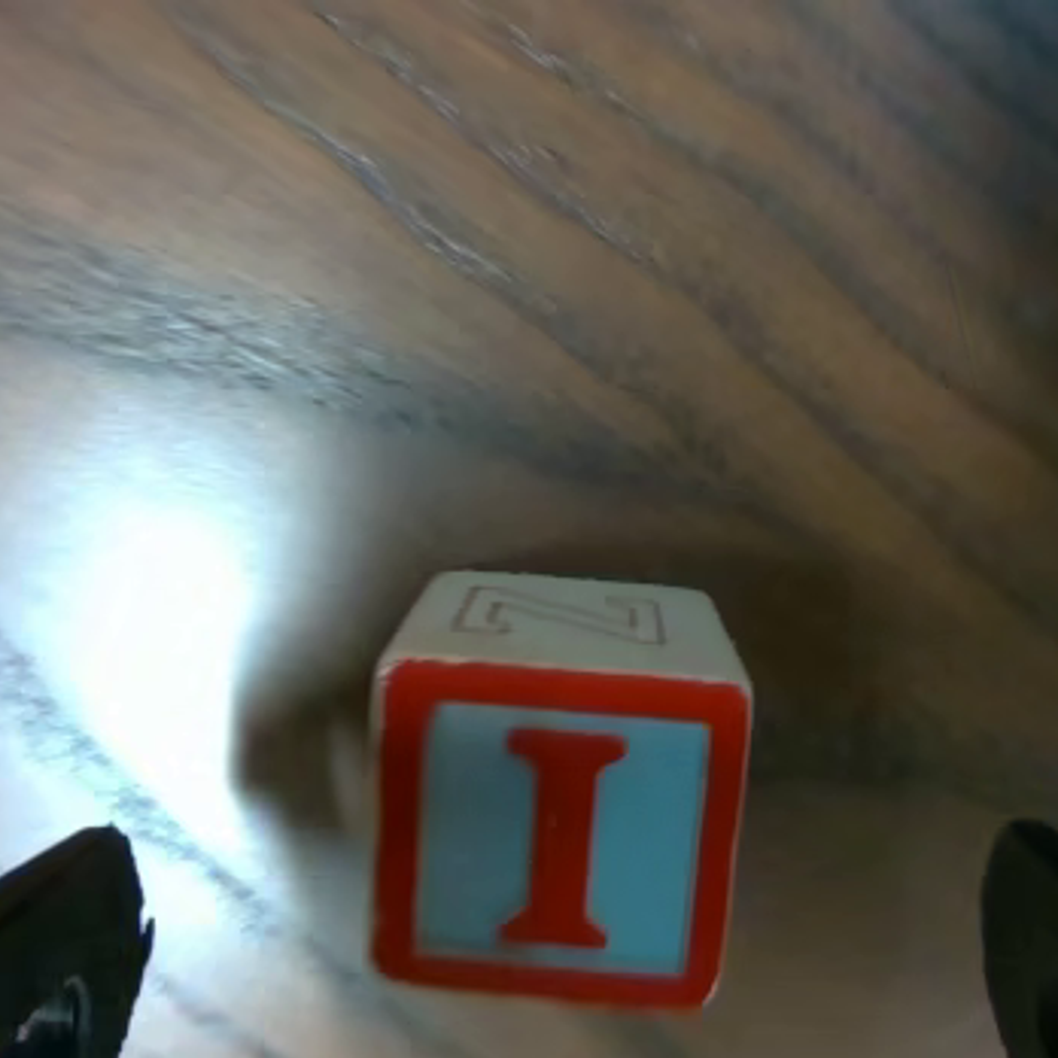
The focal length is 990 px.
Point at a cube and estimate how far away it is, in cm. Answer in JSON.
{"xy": [560, 682], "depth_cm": 8.0}
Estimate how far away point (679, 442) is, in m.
0.105
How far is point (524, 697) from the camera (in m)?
0.080
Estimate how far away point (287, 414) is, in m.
0.106
